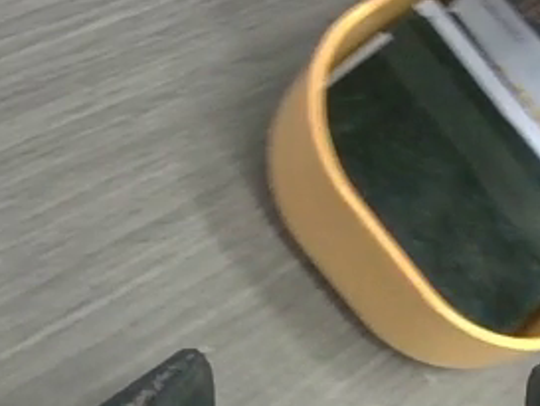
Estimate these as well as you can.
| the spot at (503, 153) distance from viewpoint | 24 cm |
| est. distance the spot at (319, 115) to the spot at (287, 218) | 3 cm |
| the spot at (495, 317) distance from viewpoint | 23 cm |
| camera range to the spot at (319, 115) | 21 cm |
